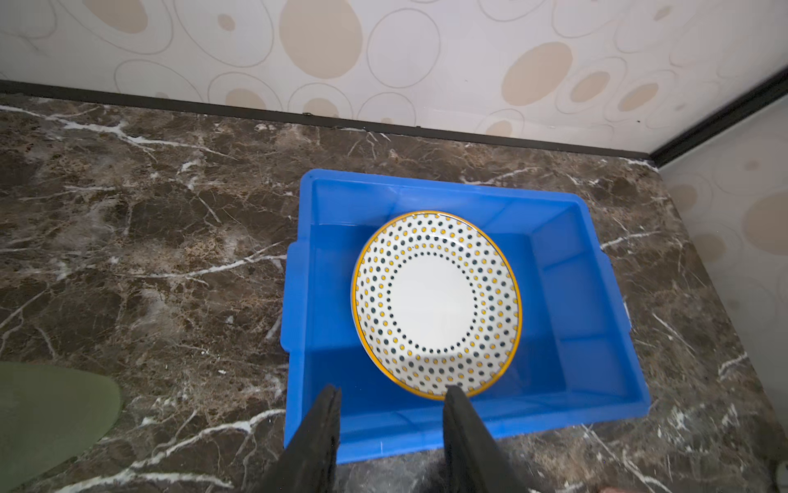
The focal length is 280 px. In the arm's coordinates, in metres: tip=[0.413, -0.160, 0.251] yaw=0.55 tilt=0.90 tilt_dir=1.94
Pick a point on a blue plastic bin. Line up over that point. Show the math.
Blue plastic bin: at (573, 377)
Spot straight below the gripper: (337, 388)
Offset right in the picture ≈ 0.304 m
Offset up in the picture ≈ 0.008 m
Picture right, in the arm's axes = (cos(yaw), sin(yaw)) = (cos(0.55), sin(0.55)) = (0.853, 0.523)
Picture up, in the arm's axes = (-sin(yaw), cos(yaw)) = (-0.523, 0.853)
Move = offset right × picture right + offset up × picture up = 0.304 × (0.853, 0.523) + 0.008 × (-0.523, 0.853) = (0.255, 0.166) m
Goal = tip + move = (0.413, -0.160) + (0.255, 0.166) = (0.668, 0.006) m
Distance to move = √(0.255² + 0.166²) = 0.304 m
Lined up to begin with (within 0.02 m)? 0.304 ≥ 0.02, so no
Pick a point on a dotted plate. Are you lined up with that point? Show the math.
Dotted plate: at (436, 293)
Spot straight below the gripper: (337, 388)
Offset right in the picture ≈ 0.114 m
Offset up in the picture ≈ 0.099 m
Picture right, in the arm's axes = (cos(yaw), sin(yaw)) = (cos(0.55), sin(0.55)) = (0.853, 0.523)
Picture up, in the arm's axes = (-sin(yaw), cos(yaw)) = (-0.523, 0.853)
Move = offset right × picture right + offset up × picture up = 0.114 × (0.853, 0.523) + 0.099 × (-0.523, 0.853) = (0.045, 0.144) m
Goal = tip + move = (0.413, -0.160) + (0.045, 0.144) = (0.458, -0.016) m
Distance to move = √(0.045² + 0.144²) = 0.151 m
Lined up (within 0.02 m)? 0.151 ≥ 0.02, so no
